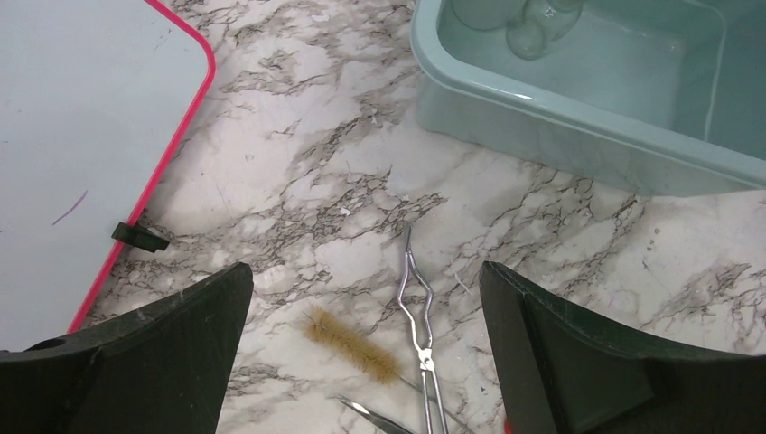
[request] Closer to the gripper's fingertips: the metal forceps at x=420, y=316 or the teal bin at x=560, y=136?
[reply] the teal bin
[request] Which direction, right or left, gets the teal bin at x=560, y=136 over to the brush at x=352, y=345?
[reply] left
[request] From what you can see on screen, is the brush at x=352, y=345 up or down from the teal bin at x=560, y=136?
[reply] down
